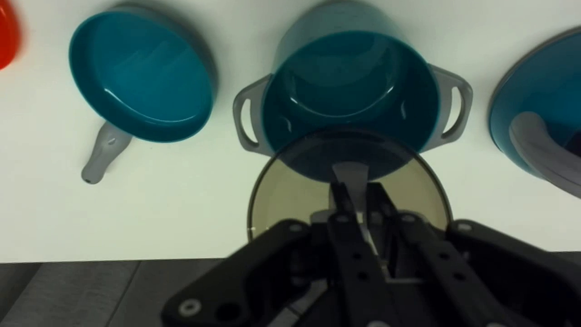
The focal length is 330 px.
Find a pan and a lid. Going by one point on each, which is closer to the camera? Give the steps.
Pan: pixel (143, 75), depth ≈ 29.2 cm
Lid: pixel (291, 193), depth ≈ 18.3 cm
Compare the depths: 18.3 < 29.2
Answer: lid
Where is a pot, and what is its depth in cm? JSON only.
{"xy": [347, 81], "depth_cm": 28.2}
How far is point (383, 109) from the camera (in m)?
0.287
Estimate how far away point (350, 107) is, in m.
0.294
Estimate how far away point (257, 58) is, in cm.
27.8
